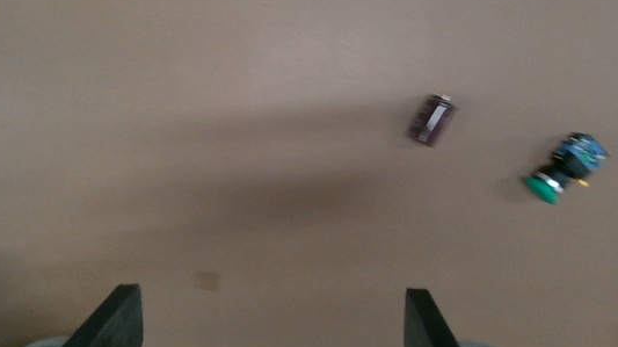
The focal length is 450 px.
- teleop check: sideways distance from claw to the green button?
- Right: 287mm
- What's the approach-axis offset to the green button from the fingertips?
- 305mm
